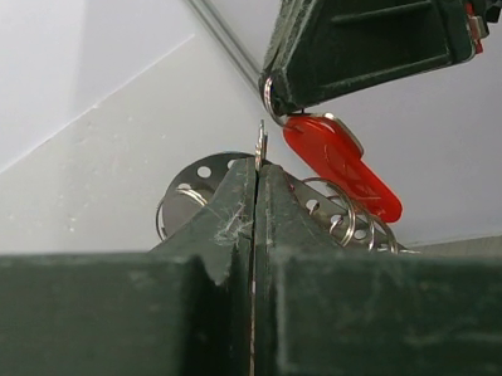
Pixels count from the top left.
will need to grip the red tag at 342,169, how wide is it
Measure in meters. Leave out the unit.
0.015
